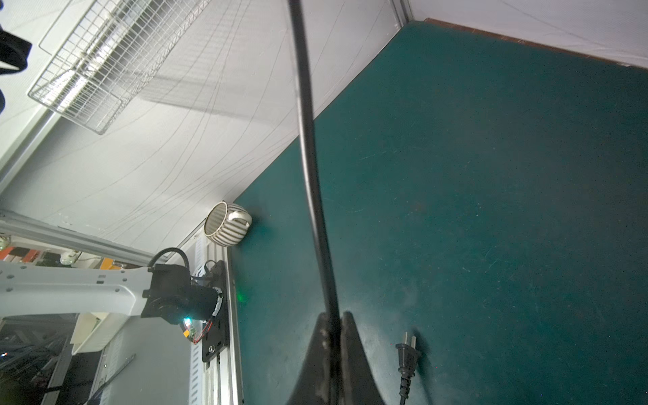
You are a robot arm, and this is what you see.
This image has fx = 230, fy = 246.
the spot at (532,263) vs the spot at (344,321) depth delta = 17.5 centimetres
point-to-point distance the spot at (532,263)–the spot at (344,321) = 28.7 centimetres
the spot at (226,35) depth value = 50.4 centimetres
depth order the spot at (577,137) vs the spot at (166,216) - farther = The spot at (166,216)
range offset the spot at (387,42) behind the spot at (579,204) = 38.2 centimetres
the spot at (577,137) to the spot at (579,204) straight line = 9.1 centimetres
